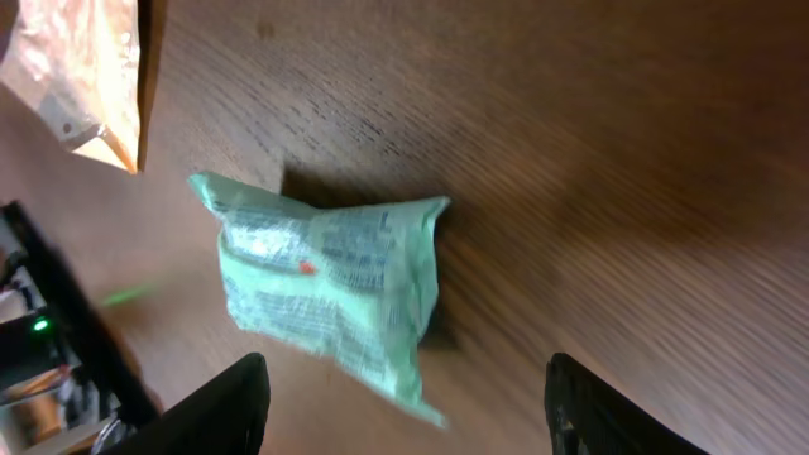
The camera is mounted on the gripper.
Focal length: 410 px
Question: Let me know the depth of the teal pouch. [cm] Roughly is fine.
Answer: 13

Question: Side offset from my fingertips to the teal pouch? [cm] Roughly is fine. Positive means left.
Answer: 2

